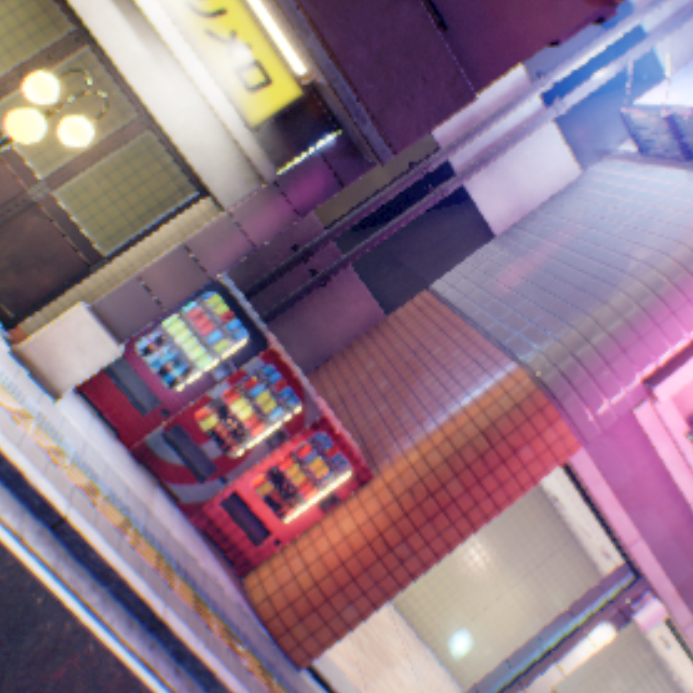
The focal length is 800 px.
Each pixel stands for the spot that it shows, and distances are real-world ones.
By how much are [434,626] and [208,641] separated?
12.5 meters

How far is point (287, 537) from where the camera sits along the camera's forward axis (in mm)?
10696

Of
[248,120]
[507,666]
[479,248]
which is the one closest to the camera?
[248,120]

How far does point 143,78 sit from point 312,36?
187 cm

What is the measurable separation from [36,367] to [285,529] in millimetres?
3739

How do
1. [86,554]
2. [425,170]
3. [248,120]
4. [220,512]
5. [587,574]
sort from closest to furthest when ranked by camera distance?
[86,554] < [248,120] < [220,512] < [425,170] < [587,574]

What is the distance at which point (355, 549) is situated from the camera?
34.1 ft

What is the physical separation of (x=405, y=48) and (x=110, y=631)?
5.95 metres

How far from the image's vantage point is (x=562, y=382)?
1030 cm

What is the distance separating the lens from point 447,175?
56.0 feet

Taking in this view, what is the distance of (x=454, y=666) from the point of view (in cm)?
2052

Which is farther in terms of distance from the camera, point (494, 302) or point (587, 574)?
point (587, 574)

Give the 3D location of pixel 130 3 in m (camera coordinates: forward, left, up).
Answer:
(7.84, 2.14, 3.46)

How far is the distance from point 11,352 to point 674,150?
1031 cm

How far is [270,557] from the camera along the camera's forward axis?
10.8 m

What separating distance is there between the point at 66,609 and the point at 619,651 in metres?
18.2

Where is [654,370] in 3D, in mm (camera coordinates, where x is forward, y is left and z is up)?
(10282, -4079, -276)

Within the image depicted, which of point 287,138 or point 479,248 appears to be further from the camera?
point 479,248

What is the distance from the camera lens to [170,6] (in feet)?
26.0

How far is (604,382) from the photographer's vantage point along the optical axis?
10254mm

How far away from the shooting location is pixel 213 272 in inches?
350

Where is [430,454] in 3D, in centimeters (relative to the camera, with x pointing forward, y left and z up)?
(1051, -112, -133)

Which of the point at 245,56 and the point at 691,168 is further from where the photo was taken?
the point at 691,168
